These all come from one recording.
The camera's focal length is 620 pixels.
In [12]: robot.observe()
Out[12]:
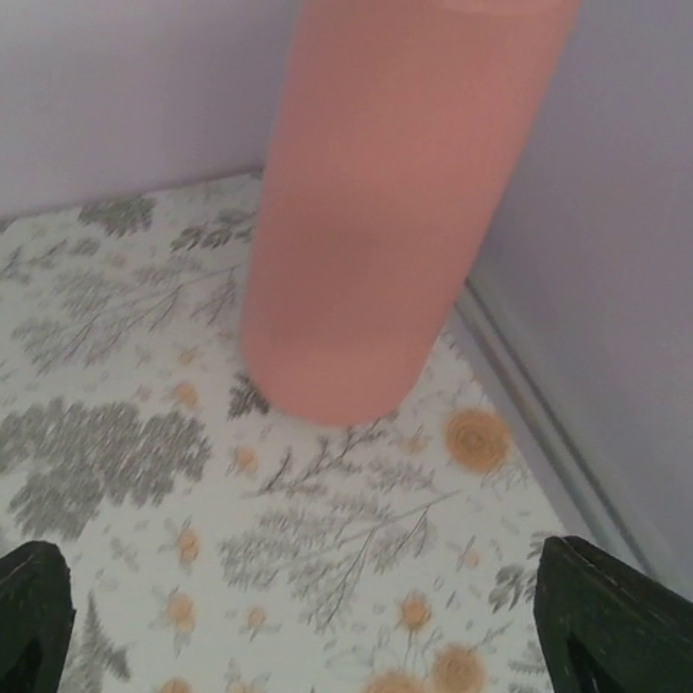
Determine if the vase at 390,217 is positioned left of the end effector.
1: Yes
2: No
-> 2
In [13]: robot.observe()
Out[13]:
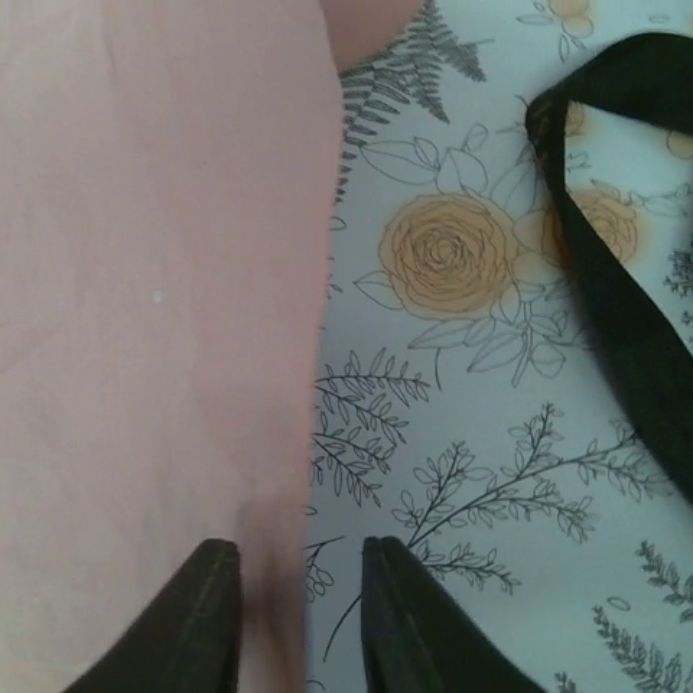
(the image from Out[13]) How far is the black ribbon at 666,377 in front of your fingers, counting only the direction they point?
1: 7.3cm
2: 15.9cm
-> 1
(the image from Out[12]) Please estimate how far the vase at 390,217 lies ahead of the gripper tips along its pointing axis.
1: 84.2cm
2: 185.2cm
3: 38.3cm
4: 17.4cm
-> 4
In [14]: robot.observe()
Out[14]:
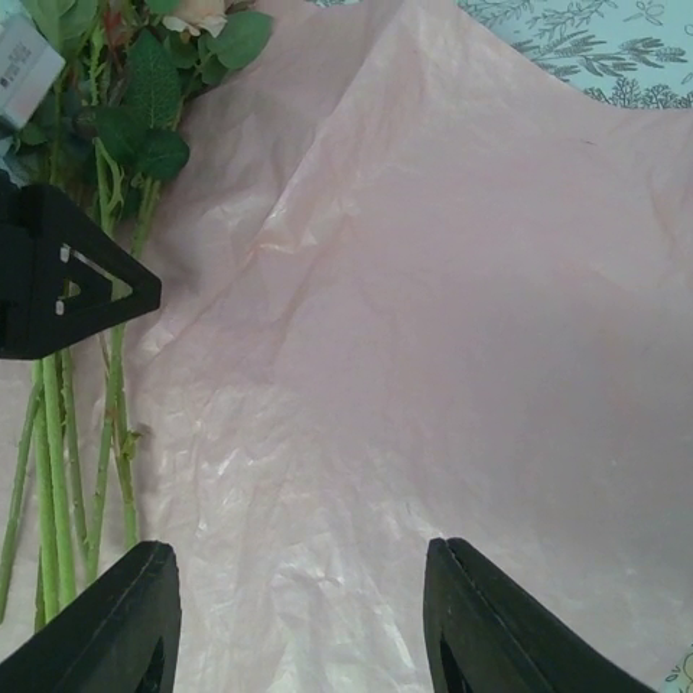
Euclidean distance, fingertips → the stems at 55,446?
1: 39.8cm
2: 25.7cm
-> 2
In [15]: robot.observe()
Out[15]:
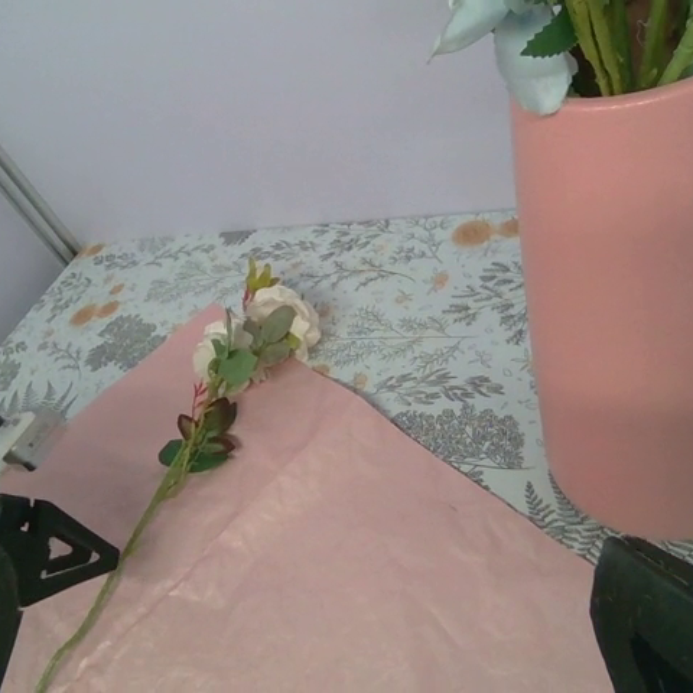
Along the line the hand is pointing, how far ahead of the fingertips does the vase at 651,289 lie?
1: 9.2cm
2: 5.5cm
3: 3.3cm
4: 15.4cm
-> 4
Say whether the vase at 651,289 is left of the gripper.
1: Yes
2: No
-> 2
